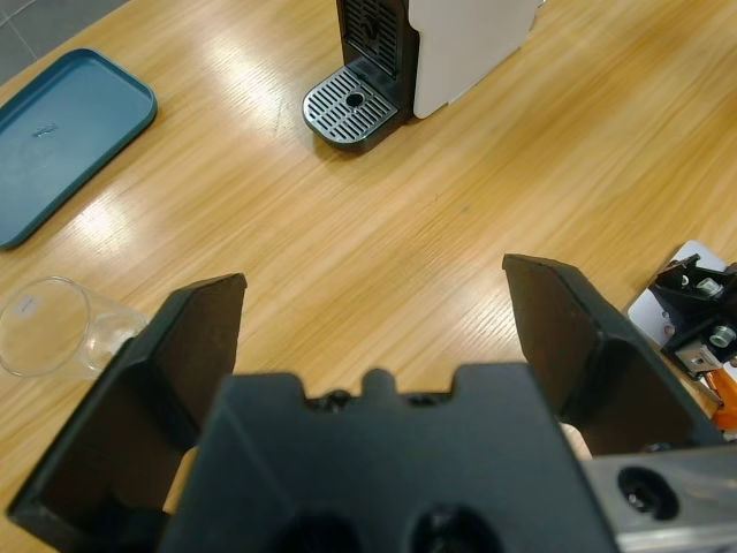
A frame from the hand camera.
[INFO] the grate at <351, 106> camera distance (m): 0.35
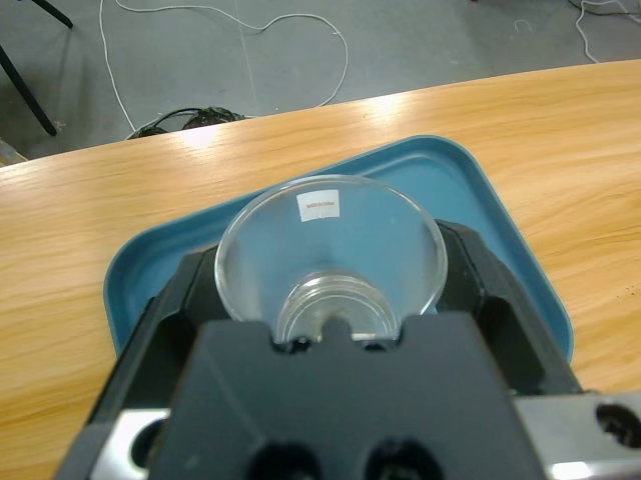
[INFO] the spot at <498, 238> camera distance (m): 0.19
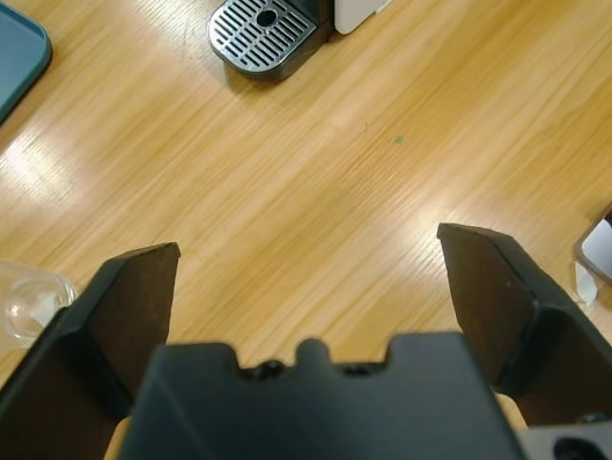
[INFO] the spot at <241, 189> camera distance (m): 0.31
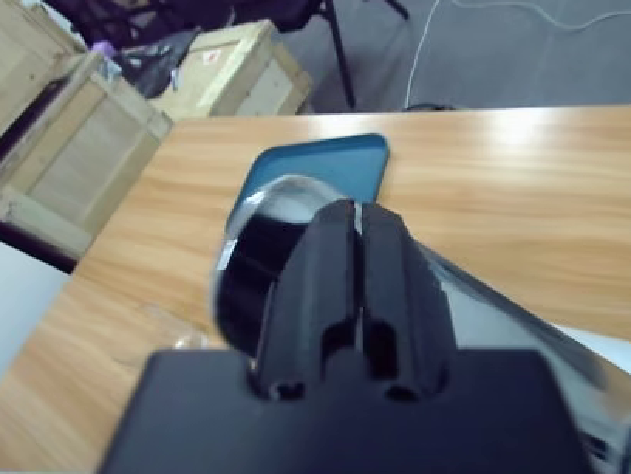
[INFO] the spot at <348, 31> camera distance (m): 2.26
